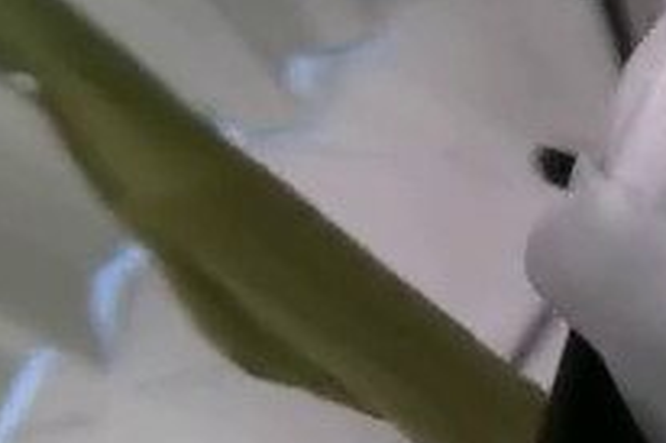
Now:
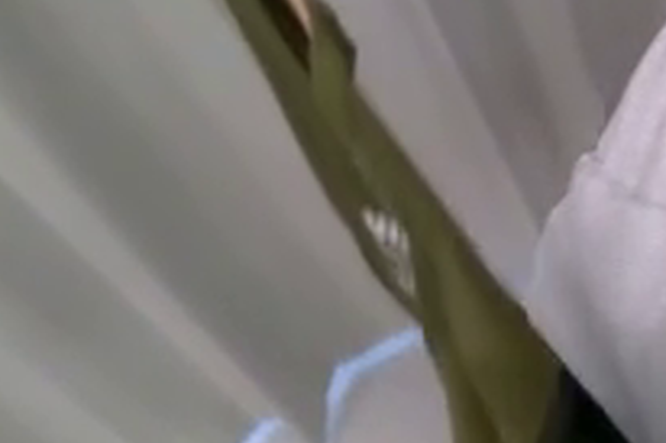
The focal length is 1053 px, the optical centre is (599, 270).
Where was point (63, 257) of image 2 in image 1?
out of view
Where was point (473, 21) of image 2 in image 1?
out of view
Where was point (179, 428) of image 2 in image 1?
out of view
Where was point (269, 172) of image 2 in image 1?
out of view
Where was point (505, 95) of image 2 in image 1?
out of view
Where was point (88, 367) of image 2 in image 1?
out of view
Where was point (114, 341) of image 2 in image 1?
out of view
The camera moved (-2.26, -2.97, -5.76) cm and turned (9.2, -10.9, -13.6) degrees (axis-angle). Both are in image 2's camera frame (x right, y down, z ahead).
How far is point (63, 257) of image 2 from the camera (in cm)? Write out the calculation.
In image 1: out of view, so can't triangulate
Depth by eye ≈ 123.0 cm
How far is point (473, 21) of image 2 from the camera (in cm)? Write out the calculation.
In image 1: out of view, so can't triangulate
Depth by eye ≈ 134.7 cm
